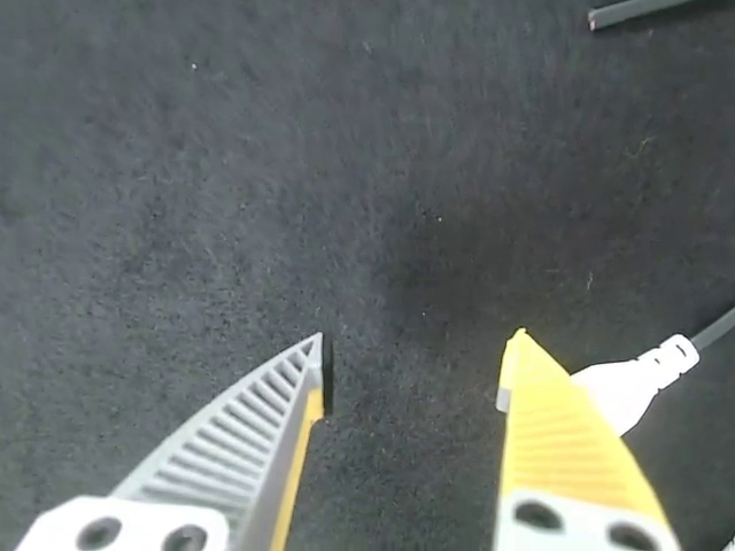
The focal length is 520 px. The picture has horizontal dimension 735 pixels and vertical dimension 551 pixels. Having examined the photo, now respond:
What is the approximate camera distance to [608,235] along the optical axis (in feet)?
0.47

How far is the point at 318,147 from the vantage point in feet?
0.47

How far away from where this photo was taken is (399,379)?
0.518 ft

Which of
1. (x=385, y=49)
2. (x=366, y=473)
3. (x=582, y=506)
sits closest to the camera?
(x=582, y=506)

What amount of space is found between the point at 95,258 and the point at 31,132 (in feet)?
0.13

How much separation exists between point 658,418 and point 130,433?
162mm

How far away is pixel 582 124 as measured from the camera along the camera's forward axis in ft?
0.45

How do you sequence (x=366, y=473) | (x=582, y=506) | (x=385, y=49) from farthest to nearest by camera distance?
(x=366, y=473)
(x=385, y=49)
(x=582, y=506)

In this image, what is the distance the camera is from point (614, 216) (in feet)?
0.47

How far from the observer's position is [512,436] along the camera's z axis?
9.2 centimetres

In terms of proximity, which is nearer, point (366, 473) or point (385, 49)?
point (385, 49)

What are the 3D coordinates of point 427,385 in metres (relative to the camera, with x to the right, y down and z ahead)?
(0.022, 0.035, 0.158)

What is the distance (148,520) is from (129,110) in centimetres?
11.0

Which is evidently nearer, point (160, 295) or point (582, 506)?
point (582, 506)

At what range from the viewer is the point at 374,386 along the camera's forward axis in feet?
0.52

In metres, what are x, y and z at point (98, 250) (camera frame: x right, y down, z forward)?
(-0.075, -0.005, 0.153)

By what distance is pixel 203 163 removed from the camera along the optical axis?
145 millimetres

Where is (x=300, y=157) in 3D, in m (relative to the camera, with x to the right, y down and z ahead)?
(-0.015, -0.031, 0.143)

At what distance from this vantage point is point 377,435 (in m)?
0.16

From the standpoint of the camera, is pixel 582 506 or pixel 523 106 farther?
pixel 523 106

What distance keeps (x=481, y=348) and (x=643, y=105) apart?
0.08 m

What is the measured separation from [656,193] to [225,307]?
0.407 feet

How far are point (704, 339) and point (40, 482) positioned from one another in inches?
8.31
